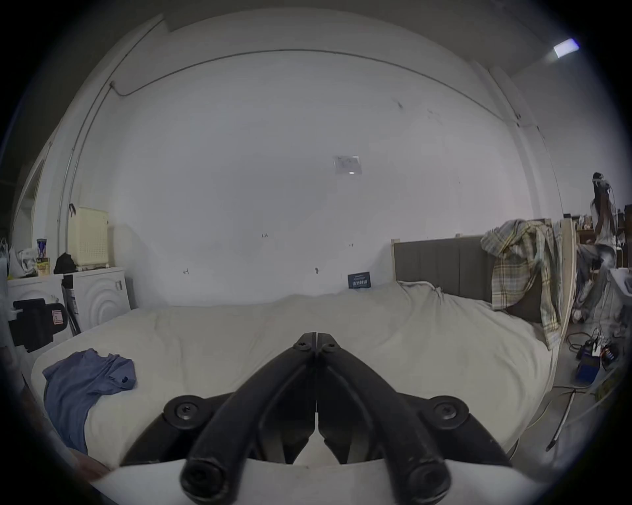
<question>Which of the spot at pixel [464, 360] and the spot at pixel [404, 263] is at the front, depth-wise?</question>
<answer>the spot at pixel [464, 360]</answer>
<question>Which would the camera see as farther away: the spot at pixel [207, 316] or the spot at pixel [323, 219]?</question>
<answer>the spot at pixel [323, 219]</answer>
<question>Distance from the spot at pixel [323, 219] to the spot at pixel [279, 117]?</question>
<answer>0.95 m</answer>
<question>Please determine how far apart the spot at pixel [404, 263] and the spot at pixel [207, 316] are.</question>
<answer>1.26 m</answer>
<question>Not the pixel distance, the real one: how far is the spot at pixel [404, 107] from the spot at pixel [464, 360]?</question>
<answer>2.19 m</answer>
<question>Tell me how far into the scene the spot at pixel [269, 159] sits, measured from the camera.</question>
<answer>1.26 m</answer>
